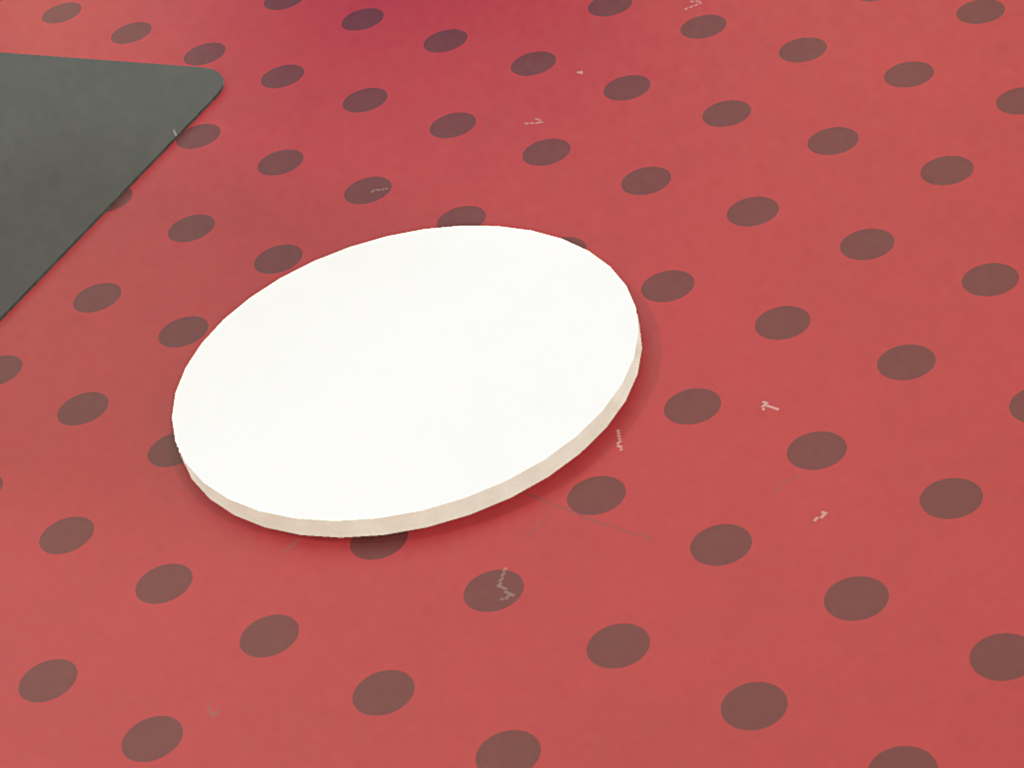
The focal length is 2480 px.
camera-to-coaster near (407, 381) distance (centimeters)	46.9
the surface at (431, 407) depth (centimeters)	46.1
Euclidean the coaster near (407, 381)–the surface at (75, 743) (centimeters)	9.8
